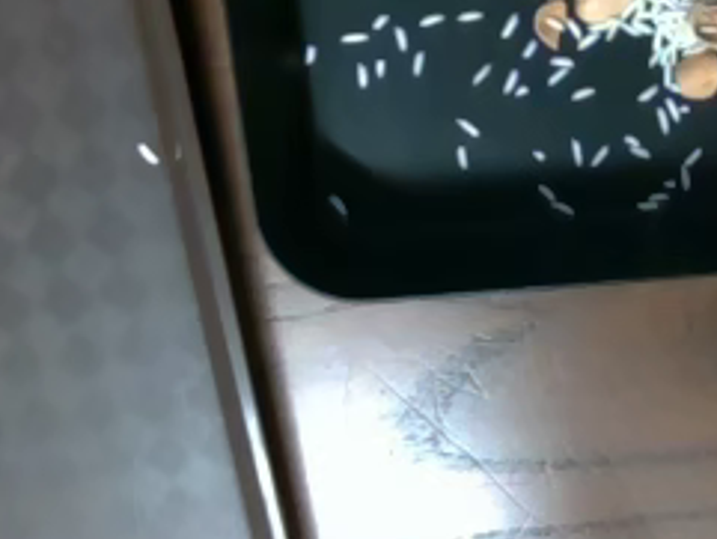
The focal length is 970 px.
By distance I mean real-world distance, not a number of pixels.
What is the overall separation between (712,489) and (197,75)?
0.197 metres

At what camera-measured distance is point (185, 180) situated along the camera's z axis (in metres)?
0.283

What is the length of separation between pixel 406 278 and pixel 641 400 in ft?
0.285

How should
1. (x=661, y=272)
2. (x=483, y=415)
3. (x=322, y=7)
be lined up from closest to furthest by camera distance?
1. (x=661, y=272)
2. (x=322, y=7)
3. (x=483, y=415)

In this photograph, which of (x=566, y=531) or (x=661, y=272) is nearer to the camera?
(x=661, y=272)

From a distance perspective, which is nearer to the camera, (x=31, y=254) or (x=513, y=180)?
(x=513, y=180)

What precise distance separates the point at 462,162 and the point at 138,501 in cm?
14.7

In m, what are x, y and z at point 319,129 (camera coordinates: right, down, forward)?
(-0.010, -0.039, 0.276)

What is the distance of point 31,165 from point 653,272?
176mm

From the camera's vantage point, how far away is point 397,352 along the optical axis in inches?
11.48

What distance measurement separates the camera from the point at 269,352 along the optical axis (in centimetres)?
29.7

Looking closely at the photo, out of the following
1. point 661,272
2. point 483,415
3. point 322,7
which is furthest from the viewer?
point 483,415

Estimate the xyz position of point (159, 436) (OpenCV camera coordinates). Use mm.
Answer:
(-59, 51, 305)

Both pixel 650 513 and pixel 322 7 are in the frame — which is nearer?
pixel 322 7

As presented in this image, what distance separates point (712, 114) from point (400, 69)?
0.087 metres

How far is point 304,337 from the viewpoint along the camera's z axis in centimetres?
29.4

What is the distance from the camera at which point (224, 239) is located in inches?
11.34

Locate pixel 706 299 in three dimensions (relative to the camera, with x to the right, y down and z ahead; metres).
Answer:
(0.103, 0.009, 0.275)

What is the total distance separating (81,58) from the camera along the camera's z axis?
0.280 metres

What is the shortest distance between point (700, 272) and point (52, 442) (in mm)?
200

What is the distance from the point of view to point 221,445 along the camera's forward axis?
303 millimetres

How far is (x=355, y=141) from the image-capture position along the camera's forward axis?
275 mm

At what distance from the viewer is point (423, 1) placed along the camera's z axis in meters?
0.263
